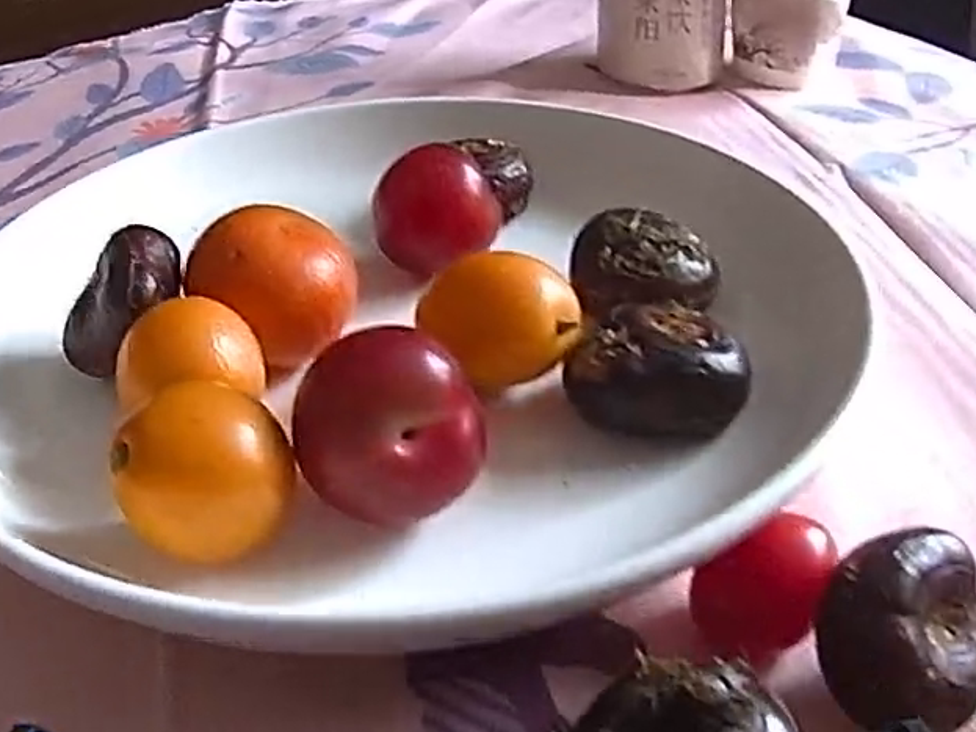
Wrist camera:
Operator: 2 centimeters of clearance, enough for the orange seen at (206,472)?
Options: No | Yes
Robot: No
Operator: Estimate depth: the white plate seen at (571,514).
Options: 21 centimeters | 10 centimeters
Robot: 21 centimeters
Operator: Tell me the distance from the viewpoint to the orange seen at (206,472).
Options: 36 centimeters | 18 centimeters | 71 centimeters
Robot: 18 centimeters
